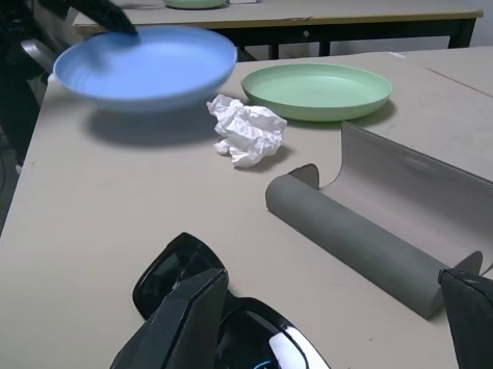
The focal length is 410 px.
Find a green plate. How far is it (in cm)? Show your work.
Position in the image: (315, 93)
Edge pixels: (245, 92), (390, 92)
Size in pixels = 390 - 245 = 145 px
Physical size: about 18.2 cm
Depth = focal length * physical size / size in pixels = 410 * 18.2 / 145 = 51.5 cm
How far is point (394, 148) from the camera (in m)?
0.304
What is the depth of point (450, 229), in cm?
29.5
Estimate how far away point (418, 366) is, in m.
0.206
